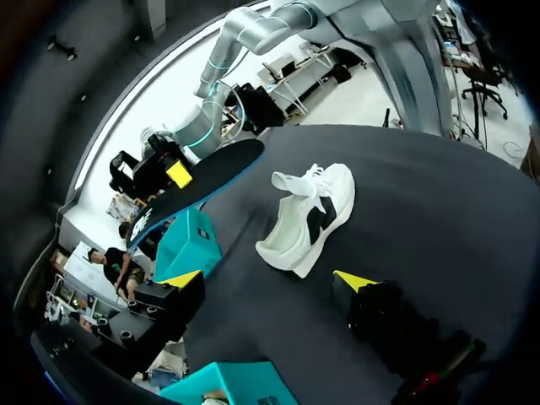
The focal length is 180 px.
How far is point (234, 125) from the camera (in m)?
2.533
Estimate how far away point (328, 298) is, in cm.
29.0
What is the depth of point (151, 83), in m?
2.117
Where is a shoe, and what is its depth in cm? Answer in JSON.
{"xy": [319, 206], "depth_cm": 34.8}
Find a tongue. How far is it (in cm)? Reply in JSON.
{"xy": [299, 186], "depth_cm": 33.3}
